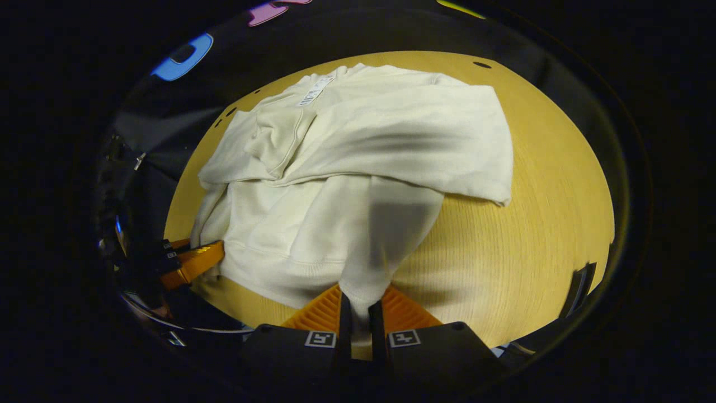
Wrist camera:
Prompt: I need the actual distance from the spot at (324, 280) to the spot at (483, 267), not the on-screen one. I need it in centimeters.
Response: 13.5 centimeters.

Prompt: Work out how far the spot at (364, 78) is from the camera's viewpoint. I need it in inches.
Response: 10.4 inches.

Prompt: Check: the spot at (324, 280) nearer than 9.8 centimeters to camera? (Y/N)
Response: N.

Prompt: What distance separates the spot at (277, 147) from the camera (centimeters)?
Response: 20.0 centimeters.

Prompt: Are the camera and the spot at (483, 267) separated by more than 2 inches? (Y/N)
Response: Y.

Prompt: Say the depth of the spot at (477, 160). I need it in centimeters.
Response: 13.2 centimeters.

